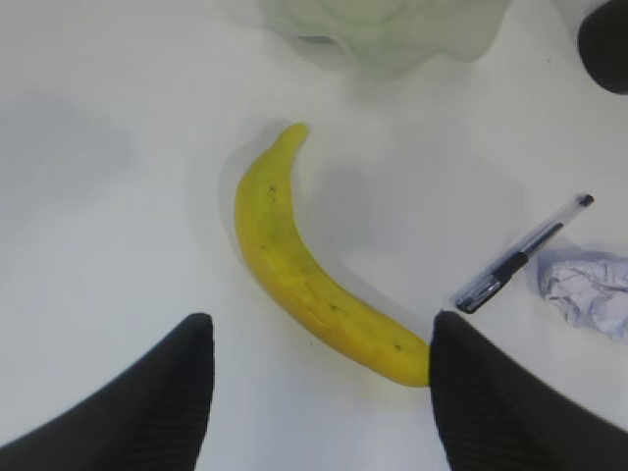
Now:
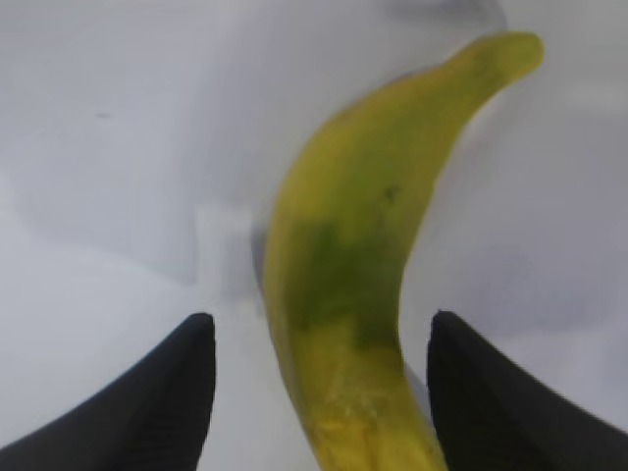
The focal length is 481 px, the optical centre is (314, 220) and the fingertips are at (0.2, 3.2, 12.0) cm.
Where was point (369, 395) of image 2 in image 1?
[299, 266]
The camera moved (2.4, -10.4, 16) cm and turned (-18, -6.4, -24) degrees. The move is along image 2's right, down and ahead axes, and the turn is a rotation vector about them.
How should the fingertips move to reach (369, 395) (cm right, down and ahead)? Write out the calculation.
In image 1: (299, 266)
Lens distortion: small
Corrected for the turn = (299, 266) rotated by (18, 6.4, 24) degrees = (366, 118)
Shift in y = 118 - 395 = -277 px
Pixels from centre = 118 - 220 = -102 px
Depth = (focal length × move down - pixels from centre × move ahead) / shift = (481 × (-10.4) - (-102) × 16) / (-277) = (-5002.4 - (-1632)) / (-277) = -3370.4 / (-277) = 12.2 cm
Right of the camera = (x - centre x) × depth / focal length = (369 - 314) × 12.2 / 481 = 1.4 cm
Down from the camera = (y - centre y) × depth / focal length = (395 - 220) × 12.2 / 481 = 4.4 cm
From the fingertips = (right, down, depth) - fingertips = (1.4, 4.4, 12.2) - (0.2, 3.2, 12.0) = (1.2, 1.2, 0.2) cm
Would closing now pinch that exact spot? maybe
